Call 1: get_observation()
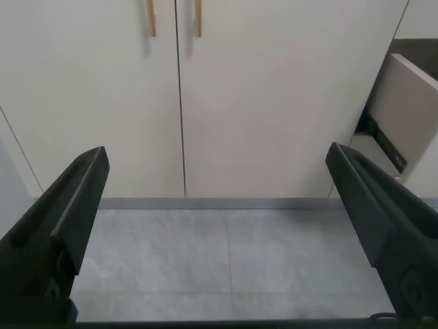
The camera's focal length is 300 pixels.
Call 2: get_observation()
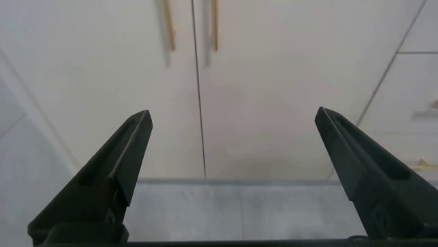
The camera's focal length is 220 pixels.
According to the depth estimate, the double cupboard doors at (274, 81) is 19.1 in from the camera.
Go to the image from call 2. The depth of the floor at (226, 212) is 31.1 in.
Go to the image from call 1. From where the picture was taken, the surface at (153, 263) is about 32.7 in away.
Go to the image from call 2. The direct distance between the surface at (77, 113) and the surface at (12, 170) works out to 7.4 in.
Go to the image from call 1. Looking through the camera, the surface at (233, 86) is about 24.5 in away.
